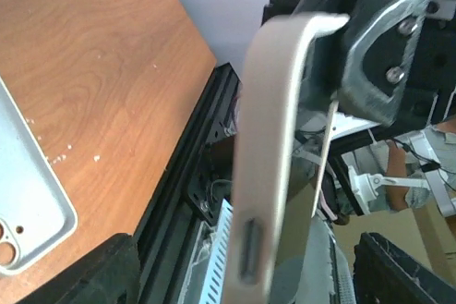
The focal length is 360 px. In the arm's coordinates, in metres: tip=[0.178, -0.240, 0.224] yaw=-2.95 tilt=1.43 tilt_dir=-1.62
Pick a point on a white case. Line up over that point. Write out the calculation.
White case: at (3, 182)
Spot straight below the gripper: left of the picture
Error right in the picture ≈ 0.005 m
Error up in the picture ≈ 0.122 m
Picture right, in the arm's axes = (cos(yaw), sin(yaw)) = (cos(-2.95), sin(-2.95)) = (-0.982, -0.190)
Picture up, in the arm's axes = (-sin(yaw), cos(yaw)) = (0.190, -0.982)
Move = error right * picture right + error up * picture up = 0.005 * (-0.982, -0.190) + 0.122 * (0.190, -0.982) = (0.018, -0.121) m
Target = tip + move = (0.178, -0.240) + (0.018, -0.121) = (0.196, -0.361) m
Distance to move = sqrt(0.018^2 + (-0.121)^2) = 0.122 m
Lined up to begin with (within 0.02 m)? 0.122 >= 0.02, so no
